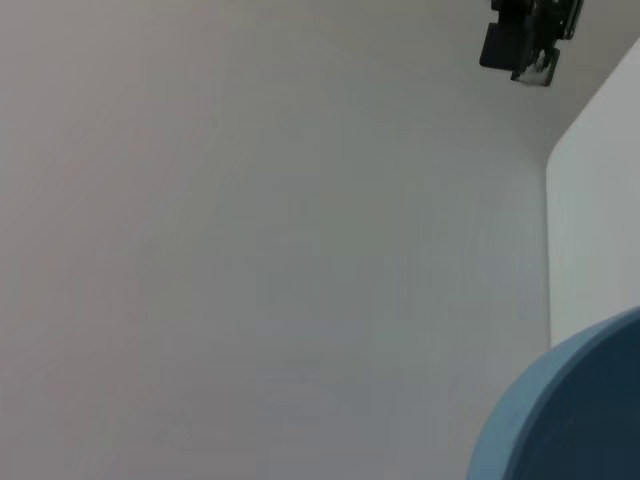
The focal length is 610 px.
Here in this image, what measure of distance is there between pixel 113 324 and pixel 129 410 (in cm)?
7.1

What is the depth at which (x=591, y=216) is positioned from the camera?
54.5 cm

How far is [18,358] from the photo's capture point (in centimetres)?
48.2

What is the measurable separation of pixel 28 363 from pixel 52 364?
0.063ft

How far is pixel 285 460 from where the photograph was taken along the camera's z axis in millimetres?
482

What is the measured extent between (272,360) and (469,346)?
0.175 metres

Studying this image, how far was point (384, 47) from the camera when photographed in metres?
0.733

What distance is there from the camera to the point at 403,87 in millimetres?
709

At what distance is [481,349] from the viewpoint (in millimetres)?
543

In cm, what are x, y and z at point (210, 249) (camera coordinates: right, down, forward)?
(-9.2, 0.6, 54.7)

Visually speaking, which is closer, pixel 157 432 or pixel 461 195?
pixel 157 432

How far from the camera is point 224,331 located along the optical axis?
1.670 ft

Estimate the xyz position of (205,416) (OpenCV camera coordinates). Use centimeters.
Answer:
(-8.4, 13.6, 48.0)

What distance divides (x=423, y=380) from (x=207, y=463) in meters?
0.190

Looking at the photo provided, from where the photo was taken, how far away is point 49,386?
1.562ft

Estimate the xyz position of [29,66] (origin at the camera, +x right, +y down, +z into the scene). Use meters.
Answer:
(-0.296, -0.184, 0.642)

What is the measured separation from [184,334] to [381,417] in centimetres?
17.6

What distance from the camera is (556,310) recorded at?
0.548m

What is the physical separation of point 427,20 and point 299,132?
26.3cm
